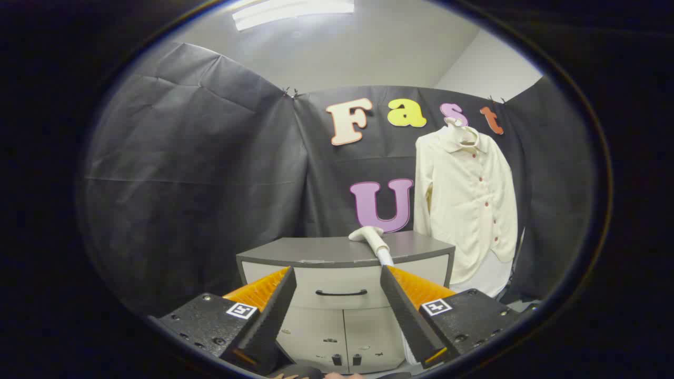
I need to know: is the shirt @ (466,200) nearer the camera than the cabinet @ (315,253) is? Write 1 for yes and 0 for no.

0

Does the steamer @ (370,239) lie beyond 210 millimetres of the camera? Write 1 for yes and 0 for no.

1

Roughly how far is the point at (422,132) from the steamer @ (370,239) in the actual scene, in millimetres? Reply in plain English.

The distance separating the point at (422,132) and the steamer @ (370,239) is roughly 813 millimetres.

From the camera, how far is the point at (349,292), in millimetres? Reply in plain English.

From the lens, the point at (349,292) is about 316 millimetres away.

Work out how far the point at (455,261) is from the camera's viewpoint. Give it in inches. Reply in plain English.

The distance between the lens and the point at (455,261) is 15.9 inches.

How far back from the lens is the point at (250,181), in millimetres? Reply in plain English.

The distance between the lens and the point at (250,181) is 590 millimetres.

